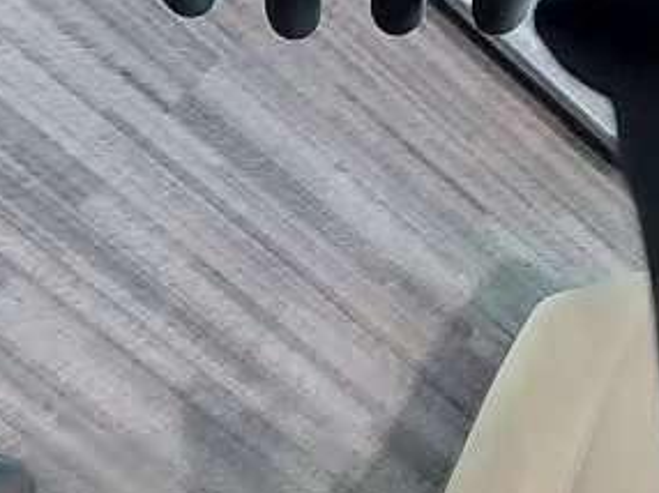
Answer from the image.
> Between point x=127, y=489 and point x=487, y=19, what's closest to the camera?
Point x=487, y=19.
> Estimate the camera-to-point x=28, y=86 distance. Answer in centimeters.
Approx. 60.8 cm.
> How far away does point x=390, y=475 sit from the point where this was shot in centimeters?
Approx. 68.6 cm.
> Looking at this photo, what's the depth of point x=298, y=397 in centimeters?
Approx. 66.2 cm.
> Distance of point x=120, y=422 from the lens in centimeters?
Approx. 60.7 cm.
